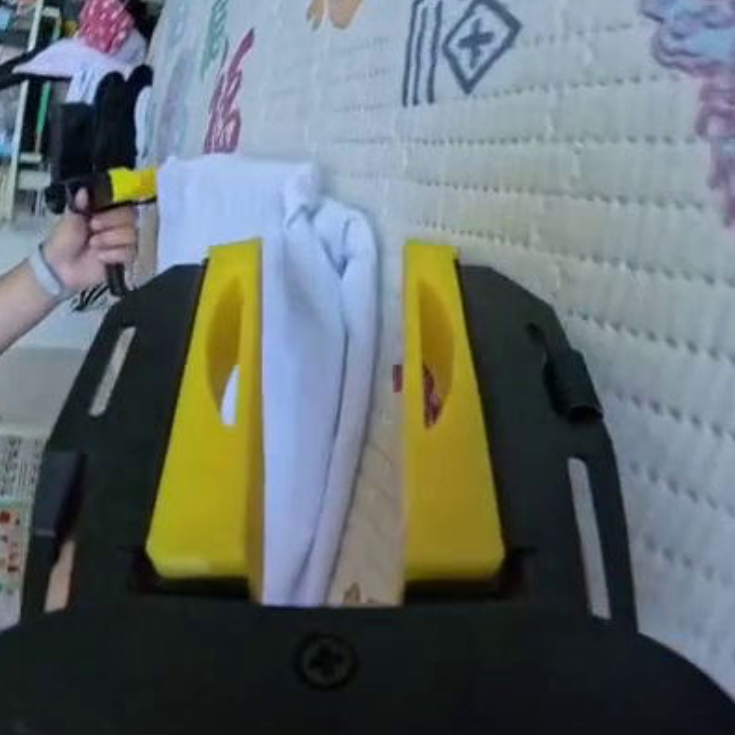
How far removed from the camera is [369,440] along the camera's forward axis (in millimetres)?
176

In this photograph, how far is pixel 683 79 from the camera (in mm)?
79

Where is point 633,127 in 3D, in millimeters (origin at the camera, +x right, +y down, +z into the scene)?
(55, -45, 90)

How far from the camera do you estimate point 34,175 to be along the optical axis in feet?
6.358

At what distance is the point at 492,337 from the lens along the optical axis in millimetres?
93

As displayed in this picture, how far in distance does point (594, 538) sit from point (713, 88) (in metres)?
0.079

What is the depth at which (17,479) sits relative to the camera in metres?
1.729

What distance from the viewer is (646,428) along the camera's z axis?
95 mm

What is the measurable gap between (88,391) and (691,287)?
107 mm

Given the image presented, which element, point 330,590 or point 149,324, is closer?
point 149,324

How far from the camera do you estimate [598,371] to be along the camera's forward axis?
0.103 metres

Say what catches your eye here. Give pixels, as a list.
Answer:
- t-shirt (298,395)

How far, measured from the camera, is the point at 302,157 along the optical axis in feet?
0.708

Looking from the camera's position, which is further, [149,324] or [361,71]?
[361,71]

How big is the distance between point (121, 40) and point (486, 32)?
1.310 metres

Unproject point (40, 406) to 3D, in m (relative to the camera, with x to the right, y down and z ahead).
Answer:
(-1.525, 0.243, 2.192)

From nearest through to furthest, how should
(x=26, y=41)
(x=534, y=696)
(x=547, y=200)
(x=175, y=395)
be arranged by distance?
(x=534, y=696), (x=175, y=395), (x=547, y=200), (x=26, y=41)

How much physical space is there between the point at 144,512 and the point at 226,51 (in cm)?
35.7
